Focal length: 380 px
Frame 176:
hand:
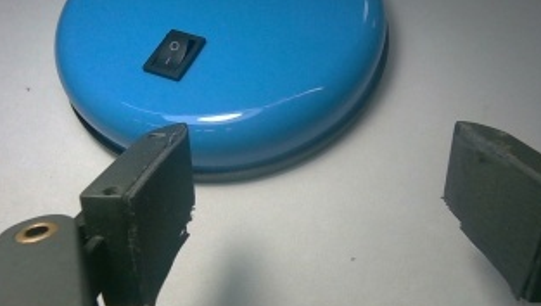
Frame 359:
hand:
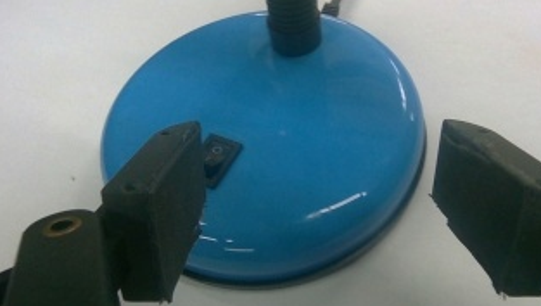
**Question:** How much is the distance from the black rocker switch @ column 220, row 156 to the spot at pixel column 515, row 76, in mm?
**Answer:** 150 millimetres

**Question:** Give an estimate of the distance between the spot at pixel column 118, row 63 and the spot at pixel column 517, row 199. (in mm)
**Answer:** 212 millimetres

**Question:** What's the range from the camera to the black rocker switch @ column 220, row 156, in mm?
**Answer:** 139 millimetres

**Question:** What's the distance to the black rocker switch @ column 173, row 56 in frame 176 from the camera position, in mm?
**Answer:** 136 millimetres

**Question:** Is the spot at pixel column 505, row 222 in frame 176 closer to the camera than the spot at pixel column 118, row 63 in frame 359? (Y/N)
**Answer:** Y

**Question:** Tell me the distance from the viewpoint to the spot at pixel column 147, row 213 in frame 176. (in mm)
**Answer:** 72 millimetres

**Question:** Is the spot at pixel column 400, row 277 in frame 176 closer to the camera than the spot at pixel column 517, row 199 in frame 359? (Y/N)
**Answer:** N

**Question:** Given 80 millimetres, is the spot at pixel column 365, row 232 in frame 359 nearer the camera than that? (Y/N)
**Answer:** N

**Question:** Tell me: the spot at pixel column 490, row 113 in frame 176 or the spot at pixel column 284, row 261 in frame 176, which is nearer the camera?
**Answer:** The spot at pixel column 284, row 261 in frame 176

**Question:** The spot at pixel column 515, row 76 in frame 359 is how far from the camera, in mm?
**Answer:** 178 millimetres

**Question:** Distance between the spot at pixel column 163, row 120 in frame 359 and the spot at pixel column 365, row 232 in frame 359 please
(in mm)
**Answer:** 91 millimetres

